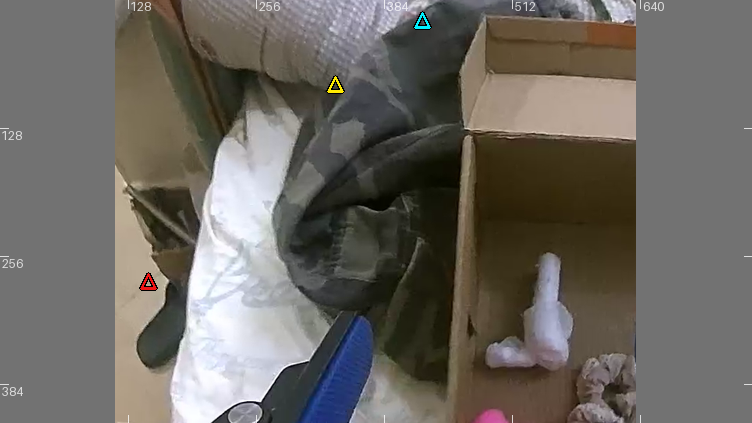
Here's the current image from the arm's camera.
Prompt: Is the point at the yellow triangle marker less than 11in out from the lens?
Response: No.

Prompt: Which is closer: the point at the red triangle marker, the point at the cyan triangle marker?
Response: The point at the cyan triangle marker.

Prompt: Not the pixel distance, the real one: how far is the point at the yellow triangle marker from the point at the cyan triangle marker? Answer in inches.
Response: 4.2in.

